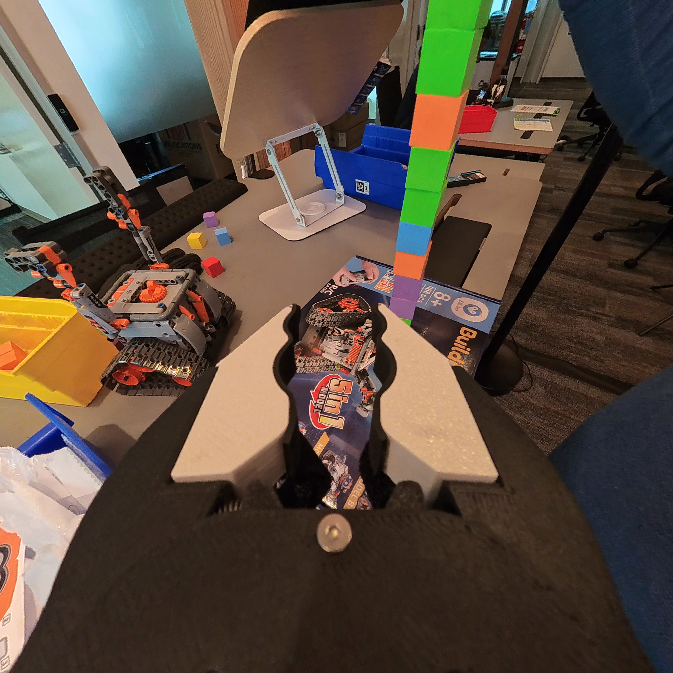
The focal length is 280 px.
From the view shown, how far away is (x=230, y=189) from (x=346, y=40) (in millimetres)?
445

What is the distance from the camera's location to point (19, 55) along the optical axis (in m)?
1.279

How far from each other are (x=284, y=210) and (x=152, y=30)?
206.0 centimetres

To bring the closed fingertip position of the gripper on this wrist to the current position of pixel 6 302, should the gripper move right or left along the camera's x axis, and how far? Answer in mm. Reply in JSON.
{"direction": "left", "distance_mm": 428}

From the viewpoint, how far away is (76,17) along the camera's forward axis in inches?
57.26

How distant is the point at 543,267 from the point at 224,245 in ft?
3.687

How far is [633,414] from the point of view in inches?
8.97

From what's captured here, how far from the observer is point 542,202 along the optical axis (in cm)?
285.2

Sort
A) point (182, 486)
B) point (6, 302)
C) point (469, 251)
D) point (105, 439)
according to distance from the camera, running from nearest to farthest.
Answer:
point (182, 486) < point (105, 439) < point (6, 302) < point (469, 251)

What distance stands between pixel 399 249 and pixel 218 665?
0.238 meters

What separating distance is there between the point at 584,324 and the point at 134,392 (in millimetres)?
2322

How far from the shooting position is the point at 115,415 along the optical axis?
35.8 cm

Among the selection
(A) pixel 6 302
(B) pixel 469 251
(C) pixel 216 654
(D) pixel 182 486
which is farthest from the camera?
(B) pixel 469 251

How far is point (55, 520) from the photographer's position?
0.188 m

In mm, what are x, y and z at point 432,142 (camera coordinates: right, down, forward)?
(59, -119, 174)

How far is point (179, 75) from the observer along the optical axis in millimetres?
1894

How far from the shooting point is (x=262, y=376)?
0.088 m

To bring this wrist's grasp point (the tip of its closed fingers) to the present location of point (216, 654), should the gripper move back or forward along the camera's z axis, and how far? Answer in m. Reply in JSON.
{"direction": "back", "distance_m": 0.114}

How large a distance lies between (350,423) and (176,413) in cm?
21.1

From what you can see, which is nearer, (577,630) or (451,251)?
(577,630)

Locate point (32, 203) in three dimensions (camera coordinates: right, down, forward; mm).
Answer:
(-3239, -1421, 3008)

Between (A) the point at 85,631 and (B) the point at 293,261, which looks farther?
(B) the point at 293,261

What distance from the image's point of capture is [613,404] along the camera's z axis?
0.875 ft

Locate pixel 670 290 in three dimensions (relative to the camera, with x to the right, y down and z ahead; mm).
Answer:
(2307, -321, 1953)

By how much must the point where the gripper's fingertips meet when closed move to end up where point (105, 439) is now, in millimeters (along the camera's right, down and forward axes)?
(-276, 138, 186)

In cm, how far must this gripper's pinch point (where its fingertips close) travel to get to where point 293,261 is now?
43.3

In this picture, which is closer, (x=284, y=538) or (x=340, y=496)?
(x=284, y=538)
